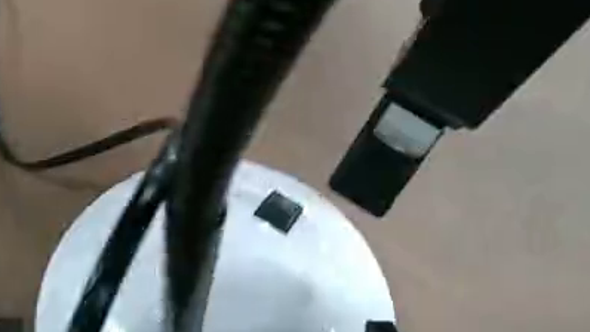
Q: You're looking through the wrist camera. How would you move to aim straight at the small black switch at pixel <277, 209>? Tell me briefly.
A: You'd go 28 millimetres to the right and 9 millimetres up.
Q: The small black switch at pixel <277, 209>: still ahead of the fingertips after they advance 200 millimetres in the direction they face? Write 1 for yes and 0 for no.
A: 0
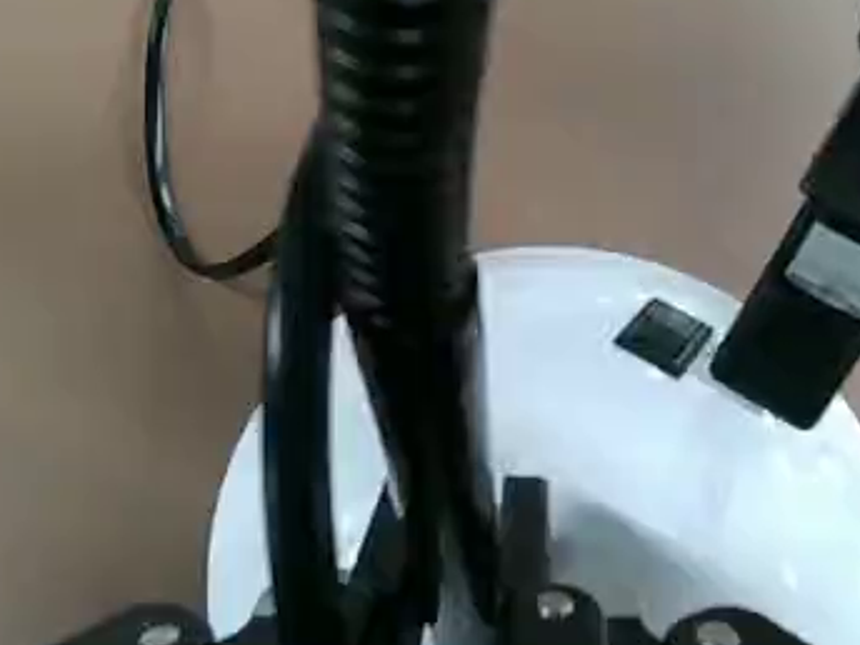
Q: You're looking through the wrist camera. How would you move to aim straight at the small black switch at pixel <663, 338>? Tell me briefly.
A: You'd go 40 millimetres to the right and 13 millimetres up.
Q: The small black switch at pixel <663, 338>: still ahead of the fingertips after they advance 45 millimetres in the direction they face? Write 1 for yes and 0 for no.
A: 1
